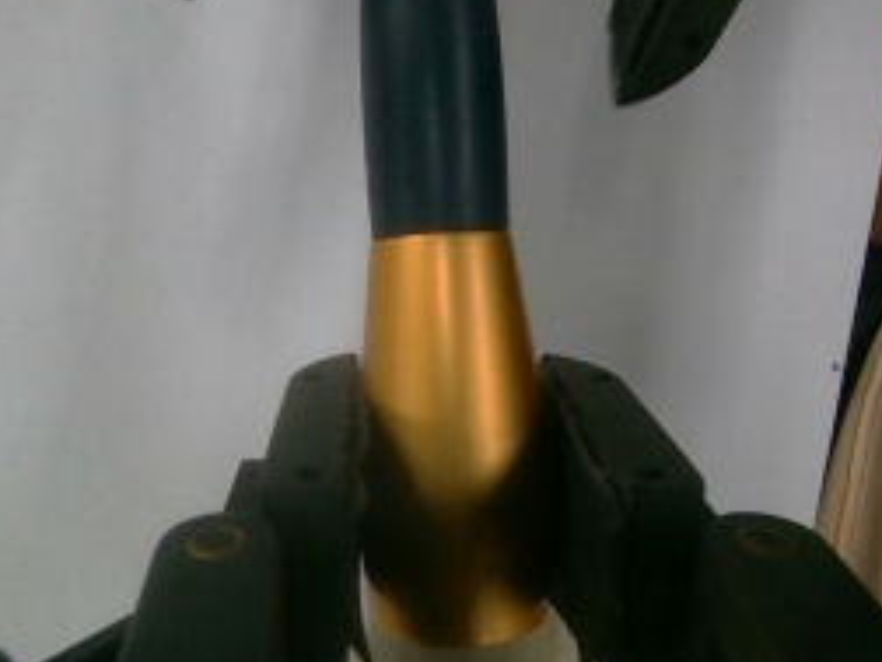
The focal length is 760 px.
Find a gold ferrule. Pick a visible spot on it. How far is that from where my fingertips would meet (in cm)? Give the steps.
Where the fingertips would meet: at (443, 422), depth ≈ 11.4 cm
Gold ferrule: at (456, 534), depth ≈ 7.8 cm
Forward = object depth - fingertip depth = 7.8 - 11.4 = -3.6 cm
Right of the fingertips ≈ -0.2 cm
Down from the fingertips ≈ 0.9 cm
Straight-line distance = √(forward² + right² + down²) = √((-3.6)² + (-0.2)² + 0.9²) = 3.7 cm
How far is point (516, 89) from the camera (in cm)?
18.1
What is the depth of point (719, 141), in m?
0.188
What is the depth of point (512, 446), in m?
0.078
